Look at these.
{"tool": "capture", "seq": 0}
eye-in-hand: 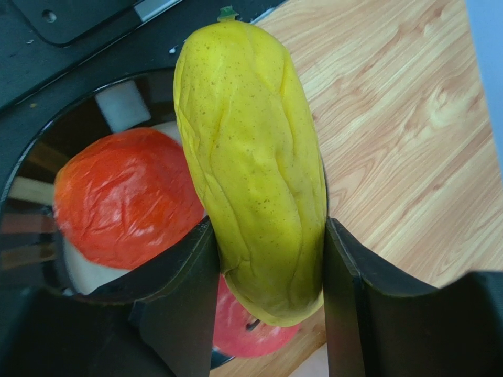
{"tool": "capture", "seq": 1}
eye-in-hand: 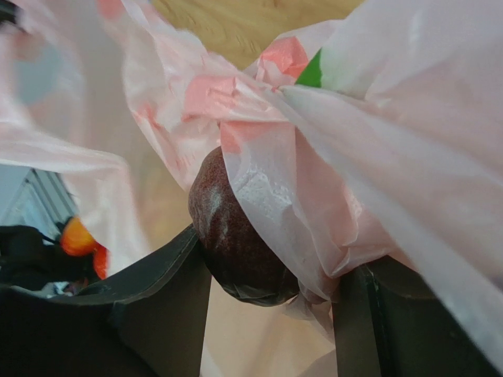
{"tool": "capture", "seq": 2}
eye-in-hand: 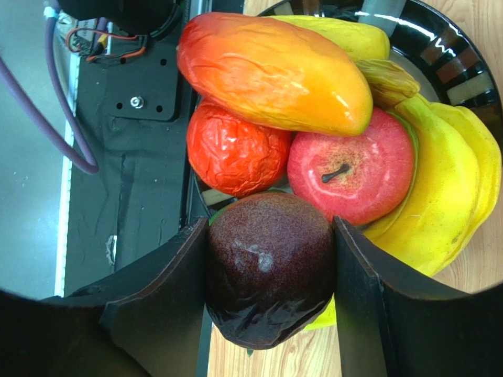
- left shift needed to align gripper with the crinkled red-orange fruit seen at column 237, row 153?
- yes
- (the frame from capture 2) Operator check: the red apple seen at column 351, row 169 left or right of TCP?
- right
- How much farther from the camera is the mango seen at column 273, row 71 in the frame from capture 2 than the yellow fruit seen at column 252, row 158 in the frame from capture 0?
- 5.7cm
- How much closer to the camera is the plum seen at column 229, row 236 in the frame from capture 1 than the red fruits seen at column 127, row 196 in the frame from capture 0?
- 5.2cm
